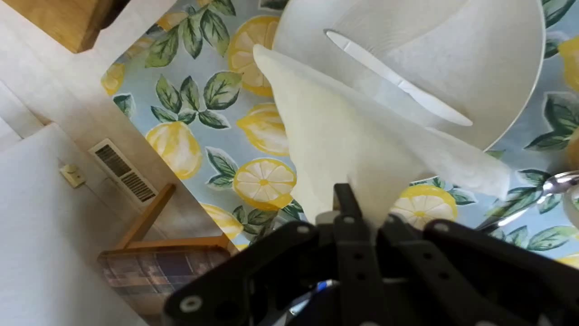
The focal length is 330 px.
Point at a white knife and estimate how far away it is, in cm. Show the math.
Position in the image: (398, 79)
Endpoints: (325, 32), (464, 125)
Span in the image = √((464 − 325)² + (125 − 32)²) = 167 px
Real span ≈ 15.7 cm
Distance from the camera = focal length × real span / span in the image = 330 × 15.7 / 167 = 31.0 cm
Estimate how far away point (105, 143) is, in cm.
135.9
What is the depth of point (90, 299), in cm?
123.2
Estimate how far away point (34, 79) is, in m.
1.246
